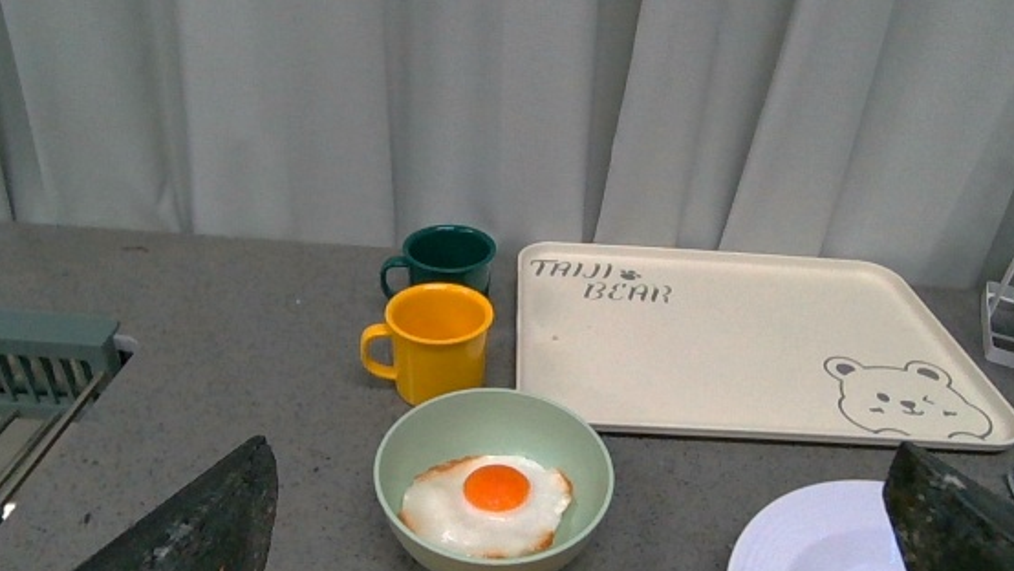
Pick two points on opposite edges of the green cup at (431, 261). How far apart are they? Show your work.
True span ≈ 8.8 cm
Edges: (384, 262), (491, 260)
Span in the image = √((491 - 384)² + (262 - 260)²) = 107 px
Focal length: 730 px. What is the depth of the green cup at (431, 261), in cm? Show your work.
Depth = focal length × true span / span in the image = 730 × 8.8 / 107 = 60.0 cm
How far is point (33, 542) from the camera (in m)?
0.42
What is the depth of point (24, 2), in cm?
61.8
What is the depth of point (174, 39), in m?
0.65
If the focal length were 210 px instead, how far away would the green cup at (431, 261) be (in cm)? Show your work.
Depth = focal length × true span / span in the image = 210 × 8.8 / 107 = 17.3 cm
